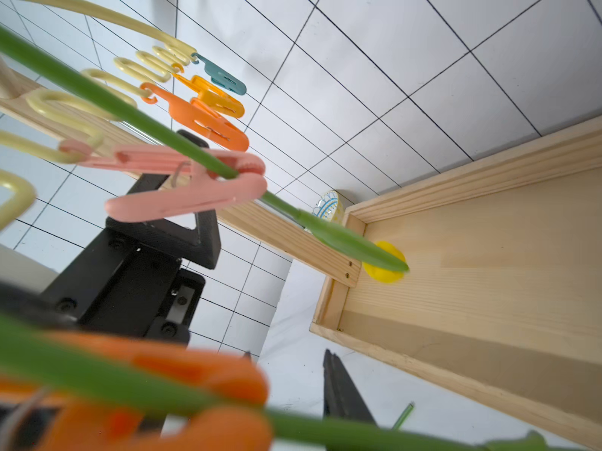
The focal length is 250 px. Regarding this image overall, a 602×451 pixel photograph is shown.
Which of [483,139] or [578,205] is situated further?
[483,139]

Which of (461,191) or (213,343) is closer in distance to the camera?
(461,191)

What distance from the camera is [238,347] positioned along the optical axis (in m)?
0.708

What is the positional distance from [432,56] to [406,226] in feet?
0.735

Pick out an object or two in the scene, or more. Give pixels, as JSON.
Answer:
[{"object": "pink clothespin", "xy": [184, 191]}, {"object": "yellow tulip", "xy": [384, 275]}, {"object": "teal clothespin", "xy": [222, 80]}]

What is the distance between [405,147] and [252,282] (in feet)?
1.774

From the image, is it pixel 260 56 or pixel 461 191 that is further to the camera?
pixel 260 56

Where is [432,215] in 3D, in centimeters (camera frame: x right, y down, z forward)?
(19.6, -1.4, 39.3)

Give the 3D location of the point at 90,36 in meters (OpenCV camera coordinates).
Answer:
(-0.423, -0.354, 0.478)

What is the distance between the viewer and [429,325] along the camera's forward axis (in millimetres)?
320

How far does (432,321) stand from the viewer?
12.60 inches

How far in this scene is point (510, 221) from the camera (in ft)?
0.978

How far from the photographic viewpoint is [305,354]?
51.1 cm

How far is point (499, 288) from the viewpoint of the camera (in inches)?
10.91

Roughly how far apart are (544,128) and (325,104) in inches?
11.07

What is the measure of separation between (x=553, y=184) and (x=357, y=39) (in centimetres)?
26.1

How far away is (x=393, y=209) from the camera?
439mm

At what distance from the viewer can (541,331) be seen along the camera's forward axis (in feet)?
0.769
